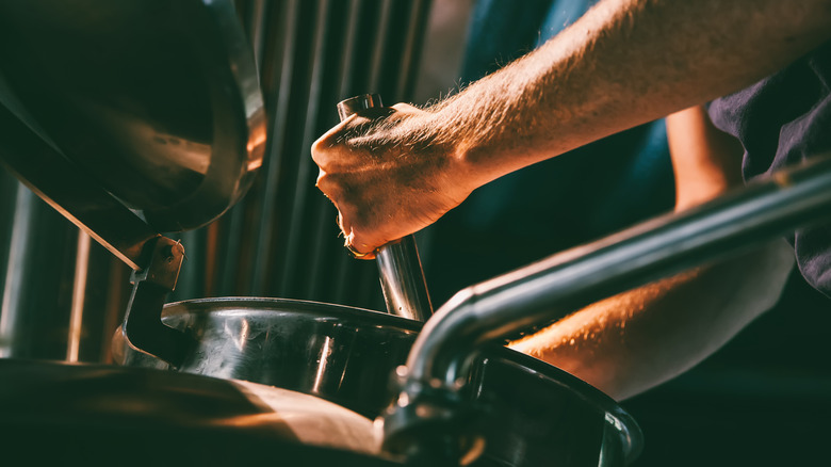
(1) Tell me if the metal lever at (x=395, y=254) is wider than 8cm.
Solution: no
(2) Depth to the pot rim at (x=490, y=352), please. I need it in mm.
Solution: 580mm
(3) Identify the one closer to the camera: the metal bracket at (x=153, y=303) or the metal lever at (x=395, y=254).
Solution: the metal bracket
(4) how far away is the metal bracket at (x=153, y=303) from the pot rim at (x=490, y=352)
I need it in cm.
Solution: 26.6cm
